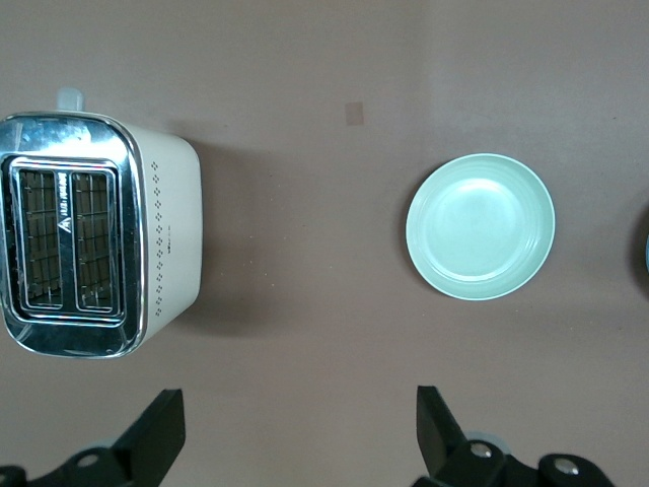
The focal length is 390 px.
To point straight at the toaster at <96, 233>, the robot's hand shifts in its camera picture up.
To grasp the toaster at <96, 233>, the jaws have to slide left.
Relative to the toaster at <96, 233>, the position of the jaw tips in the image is lower.
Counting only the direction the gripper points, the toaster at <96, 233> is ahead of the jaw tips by 25.9 centimeters.
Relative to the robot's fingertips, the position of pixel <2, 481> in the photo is lower.
